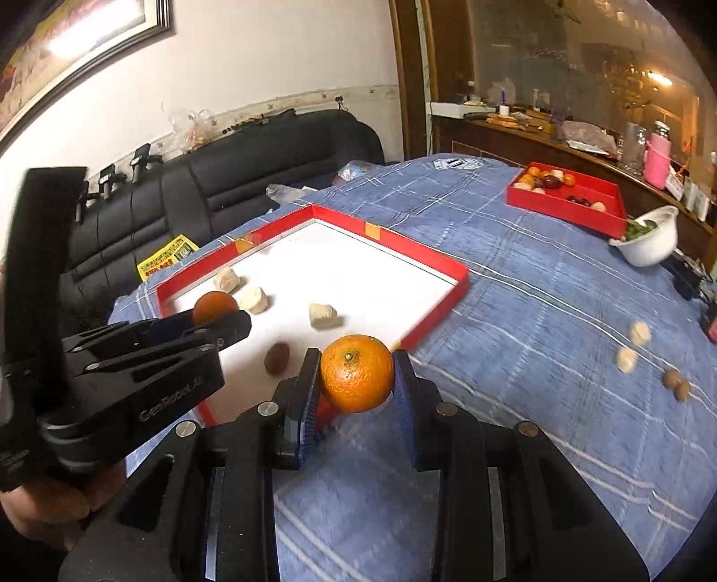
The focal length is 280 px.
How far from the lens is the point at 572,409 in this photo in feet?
0.495

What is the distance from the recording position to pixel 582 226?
346 millimetres

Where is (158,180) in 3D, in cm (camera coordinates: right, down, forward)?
(-83.0, -47.4, 87.7)

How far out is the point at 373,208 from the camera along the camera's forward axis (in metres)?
0.423

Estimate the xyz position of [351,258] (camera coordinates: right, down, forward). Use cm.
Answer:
(-0.4, -3.9, 32.1)

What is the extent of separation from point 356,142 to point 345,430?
50.88 inches

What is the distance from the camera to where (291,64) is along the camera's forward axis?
1.015 meters

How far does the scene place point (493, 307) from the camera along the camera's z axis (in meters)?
0.244

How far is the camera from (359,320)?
24.6cm

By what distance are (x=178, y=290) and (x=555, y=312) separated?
43.4 centimetres

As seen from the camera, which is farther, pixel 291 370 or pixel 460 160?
pixel 460 160

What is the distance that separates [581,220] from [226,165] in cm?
120.4

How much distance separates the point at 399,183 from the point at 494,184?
0.198 metres

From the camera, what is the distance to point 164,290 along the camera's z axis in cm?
28.4

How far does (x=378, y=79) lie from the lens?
124.0 centimetres

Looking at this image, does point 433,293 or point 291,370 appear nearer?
point 291,370

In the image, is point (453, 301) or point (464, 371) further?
point (453, 301)
